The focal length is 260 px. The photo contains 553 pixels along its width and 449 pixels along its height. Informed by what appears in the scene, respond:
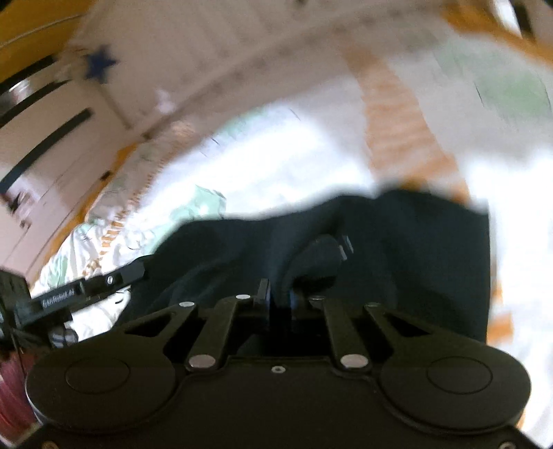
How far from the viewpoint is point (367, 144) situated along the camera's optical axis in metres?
0.35

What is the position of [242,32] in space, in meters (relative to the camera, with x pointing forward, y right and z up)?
(0.826, -0.153, 0.789)

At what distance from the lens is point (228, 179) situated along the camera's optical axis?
51.1 cm

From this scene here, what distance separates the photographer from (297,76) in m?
0.80

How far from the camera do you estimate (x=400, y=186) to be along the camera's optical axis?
23.1 cm

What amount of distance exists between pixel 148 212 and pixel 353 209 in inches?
24.33

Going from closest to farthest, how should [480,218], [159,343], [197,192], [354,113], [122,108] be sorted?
[159,343], [480,218], [354,113], [197,192], [122,108]

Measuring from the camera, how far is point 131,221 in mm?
691

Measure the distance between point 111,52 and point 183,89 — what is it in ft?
1.77

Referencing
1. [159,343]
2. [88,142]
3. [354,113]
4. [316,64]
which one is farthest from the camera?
[88,142]

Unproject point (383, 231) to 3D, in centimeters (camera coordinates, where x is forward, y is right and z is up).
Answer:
(19.5, 8.3, -0.4)

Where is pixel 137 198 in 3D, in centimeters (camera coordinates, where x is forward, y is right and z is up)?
(80.1, -49.8, 9.6)

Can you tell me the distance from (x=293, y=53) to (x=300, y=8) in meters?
0.20

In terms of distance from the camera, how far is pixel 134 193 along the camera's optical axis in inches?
33.36

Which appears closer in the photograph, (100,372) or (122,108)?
(100,372)

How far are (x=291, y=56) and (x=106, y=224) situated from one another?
94.6cm

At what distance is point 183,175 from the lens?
699 mm

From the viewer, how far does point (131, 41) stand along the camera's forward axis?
0.87 metres

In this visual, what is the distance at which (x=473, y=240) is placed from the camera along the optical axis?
157 millimetres

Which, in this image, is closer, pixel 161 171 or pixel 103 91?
pixel 161 171

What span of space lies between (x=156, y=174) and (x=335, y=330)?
0.98 meters

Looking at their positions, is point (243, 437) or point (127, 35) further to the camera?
point (127, 35)

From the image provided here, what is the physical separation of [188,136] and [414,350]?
3.855 ft
